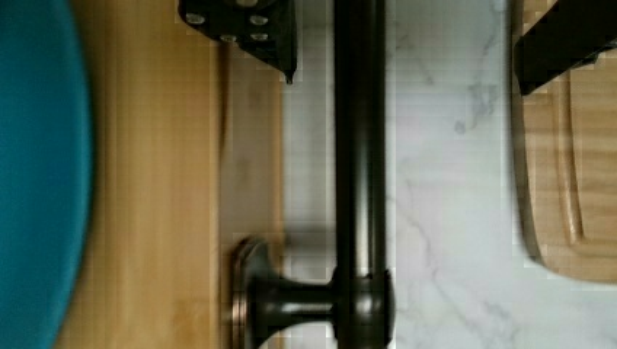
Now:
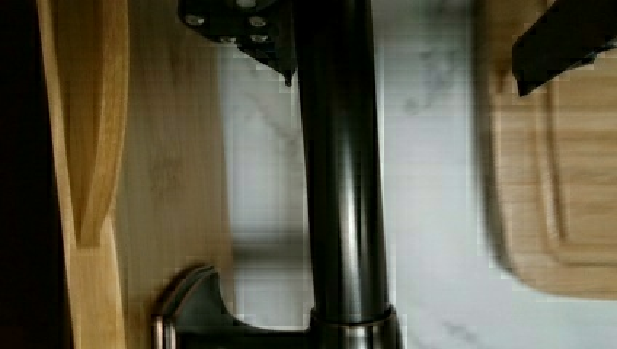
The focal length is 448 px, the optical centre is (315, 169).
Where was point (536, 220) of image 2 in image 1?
[559, 219]
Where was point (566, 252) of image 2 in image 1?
[584, 245]
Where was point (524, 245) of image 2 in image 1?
[548, 238]
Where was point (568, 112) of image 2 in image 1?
[585, 135]
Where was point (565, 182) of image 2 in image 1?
[582, 189]
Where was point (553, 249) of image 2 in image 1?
[573, 243]
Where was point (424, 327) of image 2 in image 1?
[465, 305]
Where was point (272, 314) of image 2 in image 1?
hidden
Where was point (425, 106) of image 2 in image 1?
[471, 128]
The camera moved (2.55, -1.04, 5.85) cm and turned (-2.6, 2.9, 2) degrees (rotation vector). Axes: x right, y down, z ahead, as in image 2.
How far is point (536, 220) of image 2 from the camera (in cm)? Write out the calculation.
Match in image 1: (559, 219)
Lens distortion: small
Without the rotation = (559, 219) rotated by (2.6, -2.9, -2) degrees = (531, 190)
Parallax in y = 190 - 220 = -30 px
Pixels from centre = 190 - 169 = 21 px
Depth = (focal length * move down - pixels from centre * move ahead) / parallax = (448 * (-1.04) - 21 * 5.85) / (-30) = (-465.92 - 122.85) / (-30) = -588.77 / (-30) = 19.6 cm
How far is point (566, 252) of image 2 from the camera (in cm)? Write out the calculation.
Match in image 1: (584, 245)
Lens distortion: small
Without the rotation = (584, 245) rotated by (2.6, -2.9, -2) degrees = (555, 214)
Parallax in y = 214 - 252 = -38 px
Pixels from centre = 214 - 169 = 45 px
Depth = (focal length * move down - pixels from centre * move ahead) / parallax = (448 * (-1.04) - 45 * 5.85) / (-38) = (-465.92 - 263.25) / (-38) = -729.17 / (-38) = 19.2 cm
